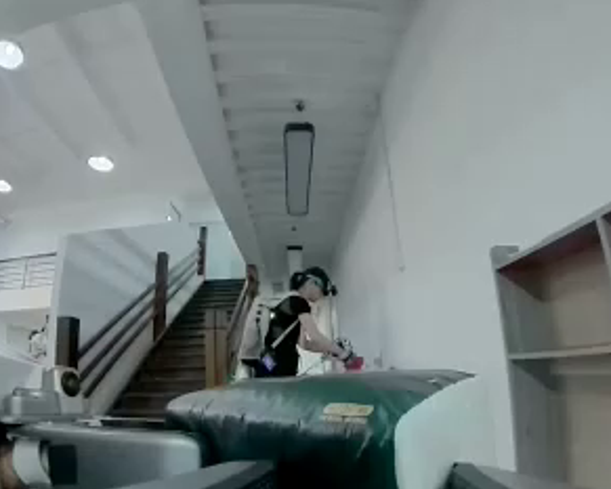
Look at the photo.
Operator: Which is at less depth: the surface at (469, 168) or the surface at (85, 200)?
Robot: The surface at (469, 168).
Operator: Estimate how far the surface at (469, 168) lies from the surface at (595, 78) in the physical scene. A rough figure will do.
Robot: 55cm.
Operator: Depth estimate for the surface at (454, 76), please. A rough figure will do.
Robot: 111cm.
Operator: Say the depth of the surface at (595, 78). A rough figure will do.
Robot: 47cm.
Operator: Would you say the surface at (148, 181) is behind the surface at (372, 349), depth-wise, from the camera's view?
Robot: Yes.
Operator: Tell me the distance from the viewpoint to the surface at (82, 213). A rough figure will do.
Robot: 368cm.
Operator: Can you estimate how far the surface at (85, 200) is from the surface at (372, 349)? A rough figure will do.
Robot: 374cm.
